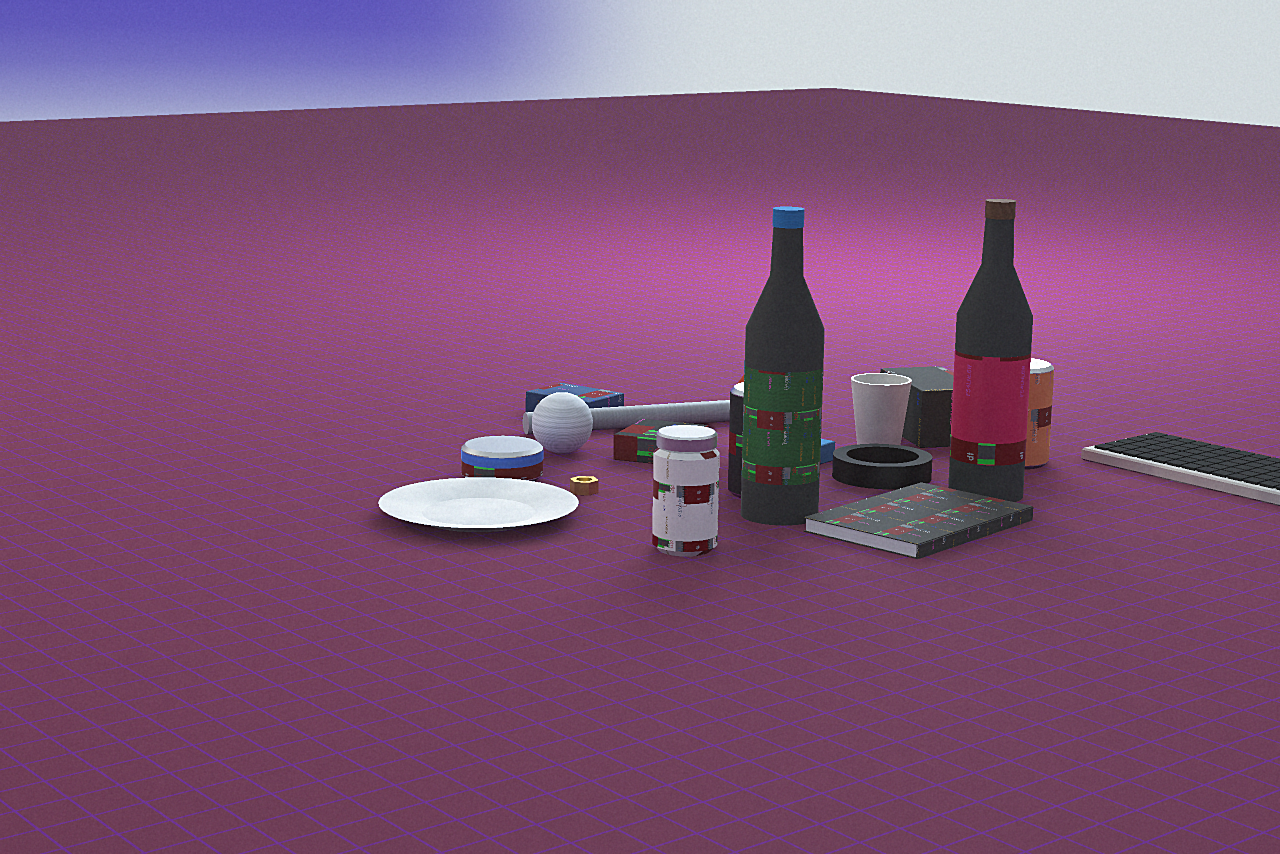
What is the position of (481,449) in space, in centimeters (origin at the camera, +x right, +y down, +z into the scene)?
(-16.3, 2.3, 220.7)

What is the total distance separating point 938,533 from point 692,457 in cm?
24.8

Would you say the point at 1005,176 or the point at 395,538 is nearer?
the point at 395,538

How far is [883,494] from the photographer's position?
2.13 m

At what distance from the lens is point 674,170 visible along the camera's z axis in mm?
5289

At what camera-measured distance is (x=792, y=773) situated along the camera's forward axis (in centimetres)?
145.0

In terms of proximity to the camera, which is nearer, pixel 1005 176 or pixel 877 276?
pixel 877 276

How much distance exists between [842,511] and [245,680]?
0.68m

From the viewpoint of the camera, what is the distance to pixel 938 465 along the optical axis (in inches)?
91.29

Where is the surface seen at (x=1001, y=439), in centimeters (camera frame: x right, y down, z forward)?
(36.1, 1.2, 214.7)

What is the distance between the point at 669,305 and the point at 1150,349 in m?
0.74

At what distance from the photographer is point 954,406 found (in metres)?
2.17

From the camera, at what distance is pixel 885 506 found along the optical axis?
2089mm

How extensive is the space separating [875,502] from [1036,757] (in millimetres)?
638

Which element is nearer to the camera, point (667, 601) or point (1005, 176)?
point (667, 601)

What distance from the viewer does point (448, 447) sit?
7.762ft

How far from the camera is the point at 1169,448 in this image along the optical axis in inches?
92.24
